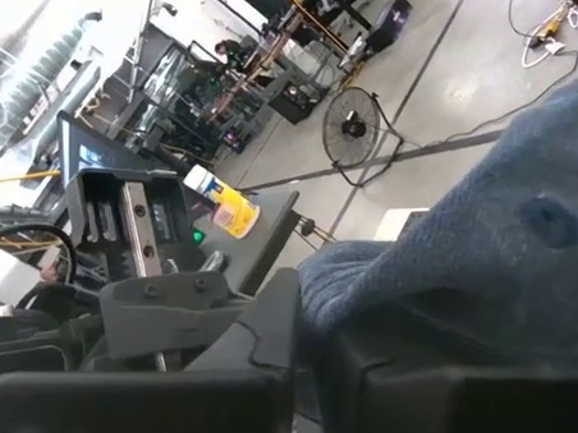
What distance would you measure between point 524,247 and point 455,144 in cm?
258.5

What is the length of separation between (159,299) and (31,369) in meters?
0.051

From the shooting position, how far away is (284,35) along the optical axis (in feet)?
16.655

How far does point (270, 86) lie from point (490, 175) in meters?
5.598

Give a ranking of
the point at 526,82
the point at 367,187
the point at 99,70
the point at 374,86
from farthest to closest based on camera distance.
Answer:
the point at 99,70 > the point at 374,86 > the point at 367,187 > the point at 526,82

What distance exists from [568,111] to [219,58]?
5821 millimetres

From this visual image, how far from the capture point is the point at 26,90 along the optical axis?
4172 mm

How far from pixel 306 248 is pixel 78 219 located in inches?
117.12

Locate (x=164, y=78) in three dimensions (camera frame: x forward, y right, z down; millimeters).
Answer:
(5356, -1645, -1817)

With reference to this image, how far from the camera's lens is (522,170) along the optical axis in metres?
0.089

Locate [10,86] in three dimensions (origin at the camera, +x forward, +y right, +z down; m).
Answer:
(4.055, -2.856, -1.341)

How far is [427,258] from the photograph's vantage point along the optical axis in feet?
0.266

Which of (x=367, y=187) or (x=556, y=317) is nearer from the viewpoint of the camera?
(x=556, y=317)

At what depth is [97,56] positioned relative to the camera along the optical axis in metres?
4.921

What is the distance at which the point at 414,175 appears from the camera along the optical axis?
262.5 cm

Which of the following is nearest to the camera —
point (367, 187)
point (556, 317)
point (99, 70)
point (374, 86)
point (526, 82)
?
point (556, 317)

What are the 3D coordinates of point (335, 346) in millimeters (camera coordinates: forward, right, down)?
(78, 9, 24)

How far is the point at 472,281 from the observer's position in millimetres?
82

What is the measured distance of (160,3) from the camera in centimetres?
507.5

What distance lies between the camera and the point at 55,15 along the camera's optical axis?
4.251 metres

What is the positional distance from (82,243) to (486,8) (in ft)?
12.166

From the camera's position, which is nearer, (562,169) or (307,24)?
(562,169)
